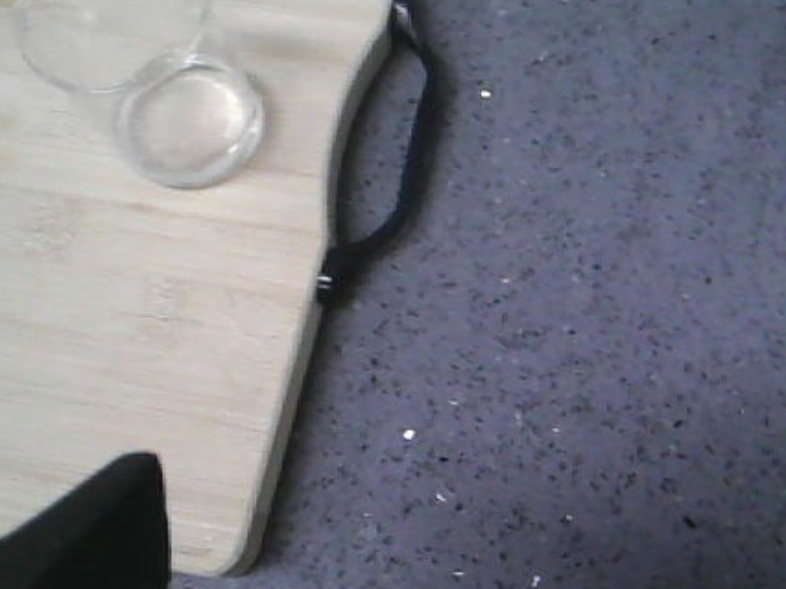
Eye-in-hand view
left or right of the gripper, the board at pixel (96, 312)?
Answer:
To grasp the board, the jaws have to slide left.
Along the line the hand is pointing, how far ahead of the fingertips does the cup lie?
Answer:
Counting only the direction the gripper points, the cup is ahead of the jaw tips by 14.4 cm.
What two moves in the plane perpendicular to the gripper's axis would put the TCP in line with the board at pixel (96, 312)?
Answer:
The alignment correction needed for the board at pixel (96, 312) in the end effector's frame is 11.6 cm left and 3.5 cm down.
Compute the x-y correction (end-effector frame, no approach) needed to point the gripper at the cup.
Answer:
Centering the claw on the cup means moving it 9.3 cm left and 2.9 cm up.
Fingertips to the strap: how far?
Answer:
The Euclidean distance from the gripper fingertips to the strap is 16.7 cm.
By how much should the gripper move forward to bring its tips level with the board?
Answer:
The board lies ahead of the gripper tips, along the gripper axis, by 14.7 cm.
